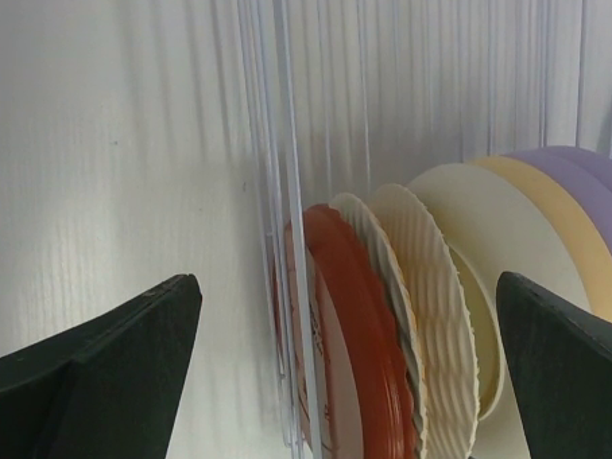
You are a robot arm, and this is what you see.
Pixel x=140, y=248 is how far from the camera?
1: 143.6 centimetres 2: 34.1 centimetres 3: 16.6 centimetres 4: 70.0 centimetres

2

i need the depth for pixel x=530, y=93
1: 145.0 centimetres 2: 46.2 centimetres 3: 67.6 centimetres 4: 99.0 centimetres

2

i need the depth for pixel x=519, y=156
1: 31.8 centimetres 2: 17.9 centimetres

1

